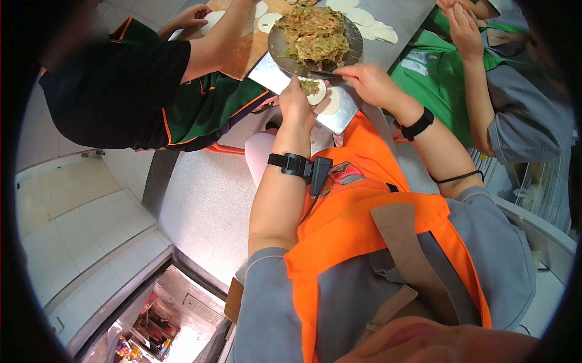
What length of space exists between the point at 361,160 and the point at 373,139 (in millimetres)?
73

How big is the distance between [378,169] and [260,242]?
0.364m

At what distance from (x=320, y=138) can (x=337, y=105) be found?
2.049 feet

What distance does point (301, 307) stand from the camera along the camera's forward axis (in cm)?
16.9

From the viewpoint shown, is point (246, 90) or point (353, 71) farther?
point (246, 90)

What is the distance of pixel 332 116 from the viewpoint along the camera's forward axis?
0.419 m

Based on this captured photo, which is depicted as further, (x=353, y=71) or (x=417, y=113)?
(x=353, y=71)

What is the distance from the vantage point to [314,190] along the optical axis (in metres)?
0.329

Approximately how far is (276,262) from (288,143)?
0.195 metres

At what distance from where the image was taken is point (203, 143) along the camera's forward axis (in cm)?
55.3

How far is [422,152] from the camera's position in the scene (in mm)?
294

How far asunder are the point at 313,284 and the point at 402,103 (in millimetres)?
317

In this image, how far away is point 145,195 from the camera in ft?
4.029

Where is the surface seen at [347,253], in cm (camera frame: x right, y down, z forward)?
(5.9, 8.0, 21.2)

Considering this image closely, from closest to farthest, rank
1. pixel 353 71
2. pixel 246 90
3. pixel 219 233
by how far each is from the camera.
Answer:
pixel 353 71
pixel 246 90
pixel 219 233

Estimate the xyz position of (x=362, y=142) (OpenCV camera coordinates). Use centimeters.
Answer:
(18.9, -13.4, 52.1)

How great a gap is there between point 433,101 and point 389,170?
0.838 ft

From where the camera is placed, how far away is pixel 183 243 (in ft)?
4.224

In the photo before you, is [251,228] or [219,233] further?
[219,233]

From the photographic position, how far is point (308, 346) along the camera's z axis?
0.134 m

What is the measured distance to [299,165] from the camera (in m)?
0.316

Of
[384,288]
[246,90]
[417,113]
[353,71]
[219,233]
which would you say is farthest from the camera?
[219,233]

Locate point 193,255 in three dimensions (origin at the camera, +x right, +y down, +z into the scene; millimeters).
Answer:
(-872, 563, 1298)
